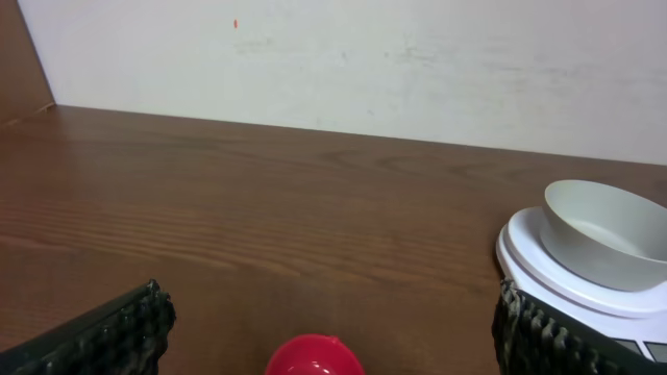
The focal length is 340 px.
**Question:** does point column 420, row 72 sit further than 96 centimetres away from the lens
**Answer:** No.

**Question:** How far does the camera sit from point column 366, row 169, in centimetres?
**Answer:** 50.3 centimetres.

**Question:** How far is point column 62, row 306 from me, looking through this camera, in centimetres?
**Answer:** Its depth is about 26.8 centimetres.

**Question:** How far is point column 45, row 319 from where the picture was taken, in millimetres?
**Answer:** It's roughly 258 millimetres from the lens.

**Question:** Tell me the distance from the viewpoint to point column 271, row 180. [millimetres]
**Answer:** That's 454 millimetres.

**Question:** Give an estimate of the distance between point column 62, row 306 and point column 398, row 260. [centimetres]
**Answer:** Estimated: 29.4 centimetres.

